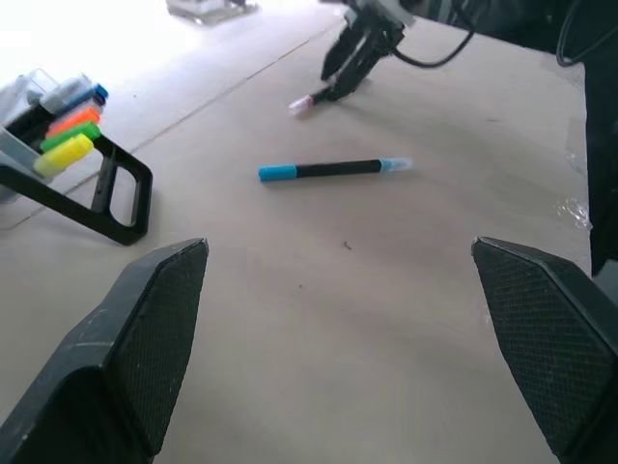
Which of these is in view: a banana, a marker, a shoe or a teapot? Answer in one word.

marker

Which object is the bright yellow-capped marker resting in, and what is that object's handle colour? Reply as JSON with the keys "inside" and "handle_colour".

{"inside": "container", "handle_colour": "black"}

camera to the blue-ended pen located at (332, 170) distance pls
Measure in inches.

It's about 12.8 in away.

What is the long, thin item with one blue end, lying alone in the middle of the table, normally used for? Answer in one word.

writing

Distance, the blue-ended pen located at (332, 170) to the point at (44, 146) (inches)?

Somewhere around 7.9 in.

